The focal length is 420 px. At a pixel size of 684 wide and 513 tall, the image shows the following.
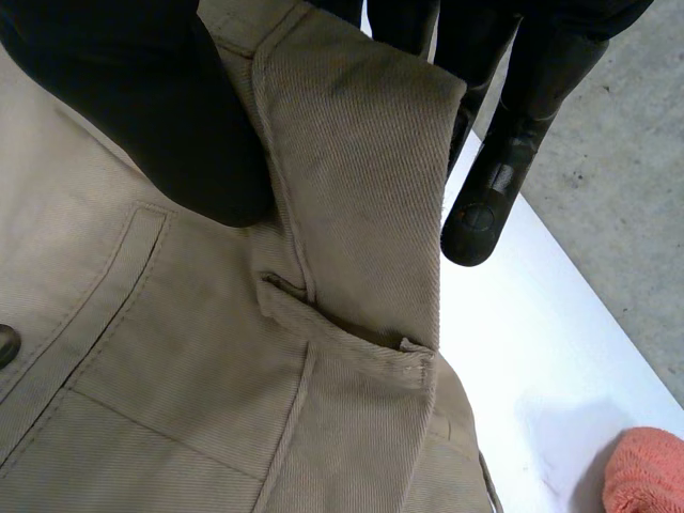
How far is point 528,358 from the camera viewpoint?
375 millimetres

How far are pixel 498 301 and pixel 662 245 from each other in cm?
31.2

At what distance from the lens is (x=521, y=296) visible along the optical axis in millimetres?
437

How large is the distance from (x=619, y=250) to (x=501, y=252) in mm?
232

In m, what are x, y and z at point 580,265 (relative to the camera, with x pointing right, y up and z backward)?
(0.354, -0.018, -0.611)

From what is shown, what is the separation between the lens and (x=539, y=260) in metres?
0.53

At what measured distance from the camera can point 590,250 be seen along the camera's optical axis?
1.967 ft

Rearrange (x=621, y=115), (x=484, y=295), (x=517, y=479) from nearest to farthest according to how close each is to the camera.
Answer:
(x=517, y=479) → (x=484, y=295) → (x=621, y=115)

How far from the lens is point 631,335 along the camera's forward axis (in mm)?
586

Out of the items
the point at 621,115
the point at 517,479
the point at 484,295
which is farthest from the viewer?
the point at 621,115

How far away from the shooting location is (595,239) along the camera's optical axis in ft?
1.94

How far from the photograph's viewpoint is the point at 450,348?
31.4 centimetres

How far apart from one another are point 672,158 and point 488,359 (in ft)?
1.33

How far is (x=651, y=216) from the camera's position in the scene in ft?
1.79

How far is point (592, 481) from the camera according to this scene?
0.33m

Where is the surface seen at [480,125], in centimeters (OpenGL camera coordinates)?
(22.4, 20.1, -66.2)

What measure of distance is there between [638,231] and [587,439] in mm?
332

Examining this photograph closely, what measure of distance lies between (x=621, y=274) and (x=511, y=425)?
394mm

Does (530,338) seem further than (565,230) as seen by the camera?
No

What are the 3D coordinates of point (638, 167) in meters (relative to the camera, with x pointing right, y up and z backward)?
(0.392, 0.112, -0.545)

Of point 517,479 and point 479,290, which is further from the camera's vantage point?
point 479,290

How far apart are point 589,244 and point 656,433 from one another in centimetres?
29.2
